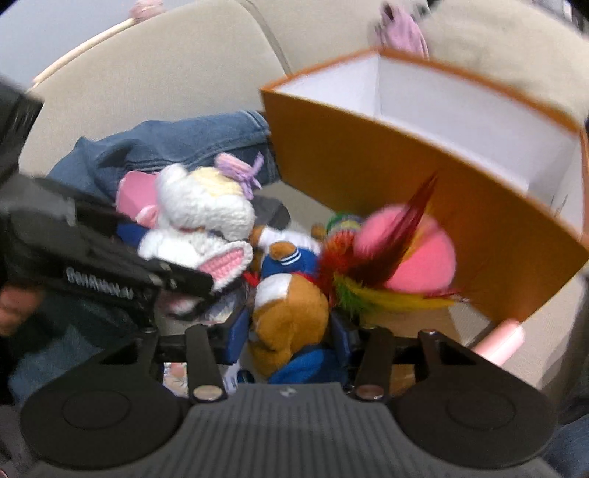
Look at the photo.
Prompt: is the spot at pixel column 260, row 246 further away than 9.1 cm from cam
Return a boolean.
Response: true

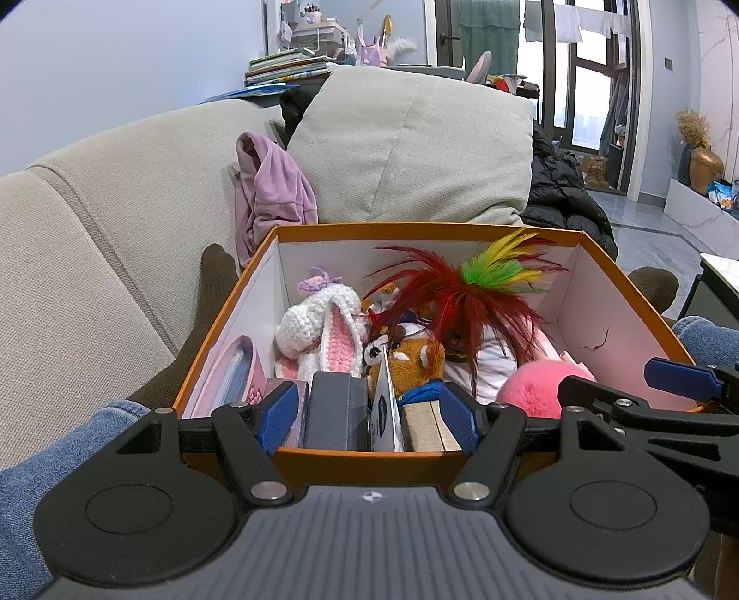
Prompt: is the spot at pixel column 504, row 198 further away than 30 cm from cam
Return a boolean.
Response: true

